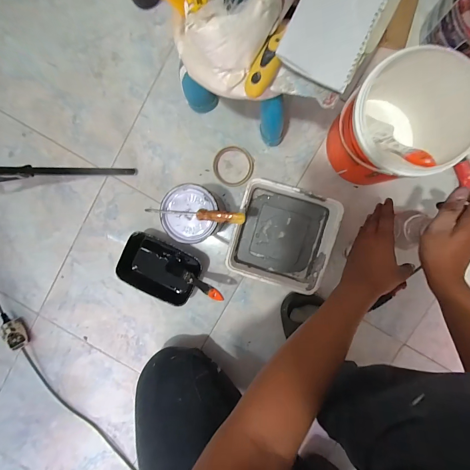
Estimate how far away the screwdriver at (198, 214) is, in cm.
46.4
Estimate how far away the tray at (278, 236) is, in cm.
56.0
